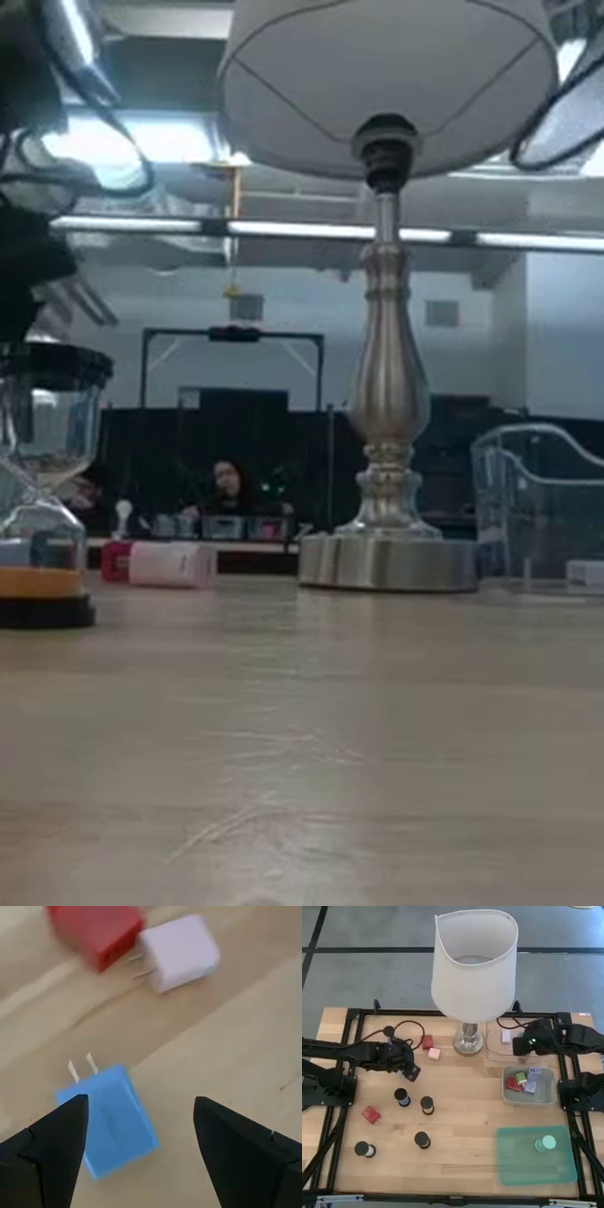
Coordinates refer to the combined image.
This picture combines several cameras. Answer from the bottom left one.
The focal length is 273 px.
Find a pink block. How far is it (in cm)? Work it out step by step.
Location: (180, 952)
Edges: (148, 962), (215, 940)
Size in the image = √((215 - 148)² + (962 - 940)²) = 71 px
Real size ≈ 4.9 cm
Distance = focal length · real size / size in the image = 273 · 4.9 / 71 = 18.8 cm
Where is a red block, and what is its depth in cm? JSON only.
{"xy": [94, 929], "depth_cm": 18.2}
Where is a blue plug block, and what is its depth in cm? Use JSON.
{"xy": [112, 1119], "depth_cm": 15.8}
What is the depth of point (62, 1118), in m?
0.081
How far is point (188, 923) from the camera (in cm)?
18.8
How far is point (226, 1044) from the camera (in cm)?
20.1
